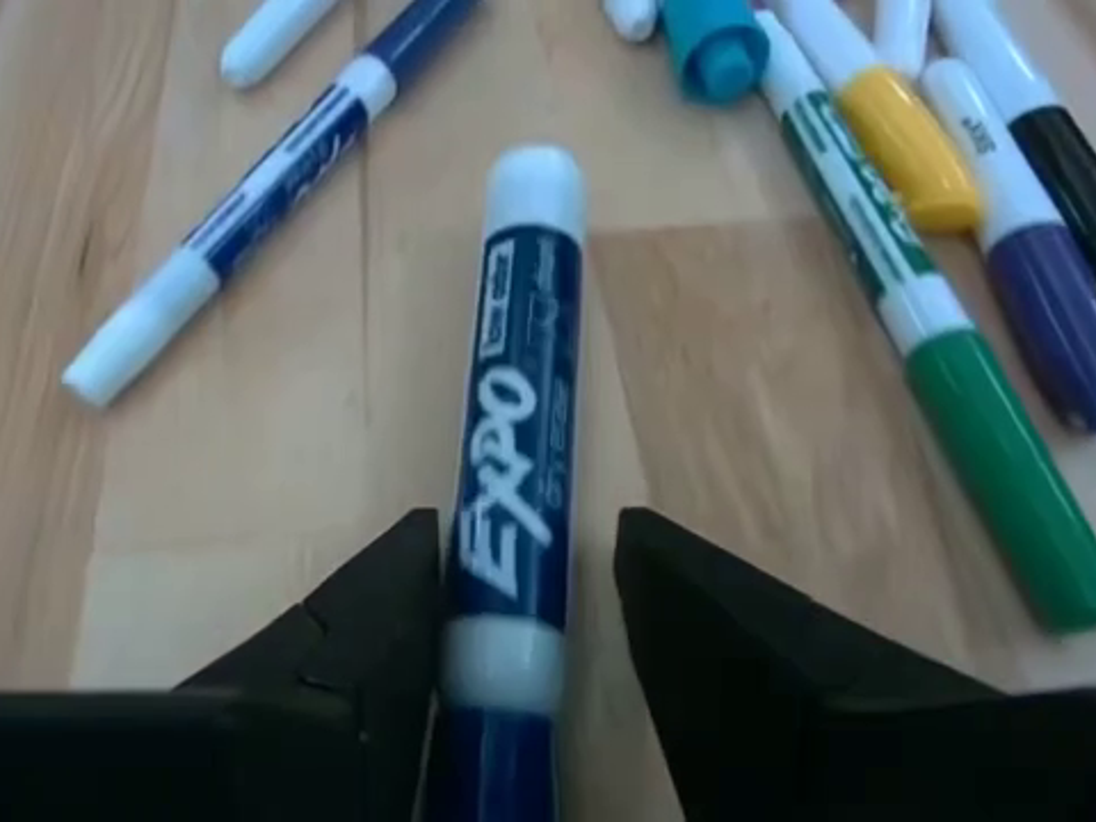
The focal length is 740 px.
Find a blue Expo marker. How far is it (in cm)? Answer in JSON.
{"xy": [512, 434], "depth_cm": 10.0}
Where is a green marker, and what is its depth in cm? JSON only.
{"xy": [969, 446], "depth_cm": 11.2}
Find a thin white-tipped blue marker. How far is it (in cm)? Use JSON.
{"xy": [270, 195], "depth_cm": 13.8}
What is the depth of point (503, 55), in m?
0.17
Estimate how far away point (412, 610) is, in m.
0.08
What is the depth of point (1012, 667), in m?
0.10
